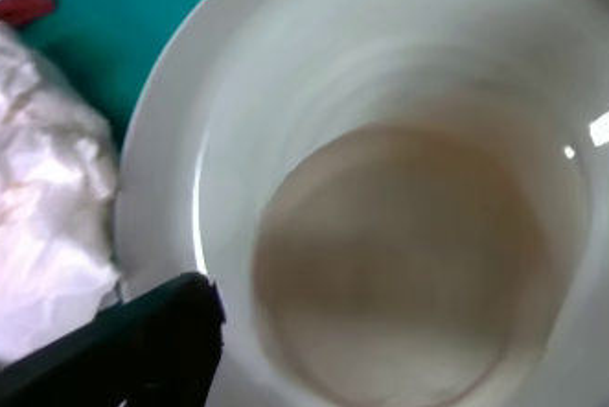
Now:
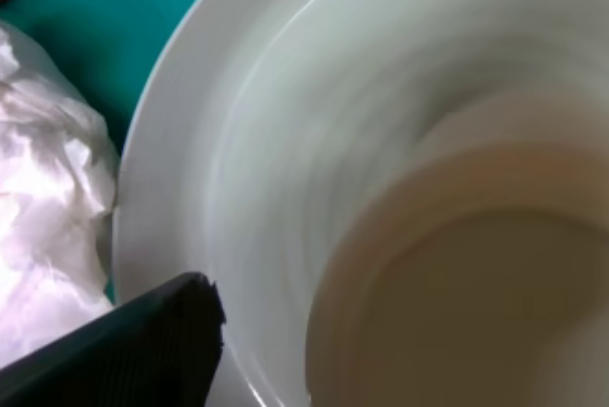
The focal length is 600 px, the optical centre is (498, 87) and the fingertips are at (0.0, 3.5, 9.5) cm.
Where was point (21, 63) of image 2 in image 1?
[40, 78]
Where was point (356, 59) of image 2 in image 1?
[314, 69]
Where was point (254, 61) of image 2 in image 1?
[230, 73]
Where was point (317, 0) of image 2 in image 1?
[281, 22]
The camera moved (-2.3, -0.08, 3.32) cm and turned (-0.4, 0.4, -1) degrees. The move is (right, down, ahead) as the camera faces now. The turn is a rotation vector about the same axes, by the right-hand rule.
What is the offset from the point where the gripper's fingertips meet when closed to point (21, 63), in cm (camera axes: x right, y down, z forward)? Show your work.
Match in image 1: (40, 78)
Lens distortion: small, but the point shifts too little to triangulate reliably
Depth ≈ 14.1 cm
Right of the camera ≈ -11.4 cm
Down from the camera ≈ -0.6 cm
From the fingertips = (right, down, depth) − fingertips = (-11.4, -0.6, 14.1) − (0.0, 3.5, 9.5) = (-11.4, -4.1, 4.6) cm
Between the fingers? no
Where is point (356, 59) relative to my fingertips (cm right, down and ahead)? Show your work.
Match in image 1: (314, 69)
Lens distortion: small
Corrected for the turn = (314, 69) rotated by (0.4, -0.4, 1) degrees = (310, 62)
Shift in x = 310 − 356 = -46 px
Pixels from centre = 310 − 498 = -188 px
Depth = (focal length × move right − pixels from centre × move ahead) / shift = (600 × (-2.3) − (-188) × 3.32) / (-46) = (-1380 − (-624.16)) / (-46) = -755.84 / (-46) = 16.4 cm
Right of the camera = (x − centre x) × depth / focal length = (356 − 498) × 16.4 / 600 = -3.9 cm
Down from the camera = (y − centre y) × depth / focal length = (59 − 87) × 16.4 / 600 = -0.8 cm
From the fingertips = (right, down, depth) − fingertips = (-3.9, -0.8, 16.4) − (0.0, 3.5, 9.5) = (-3.9, -4.3, 6.9) cm
Between the fingers? no
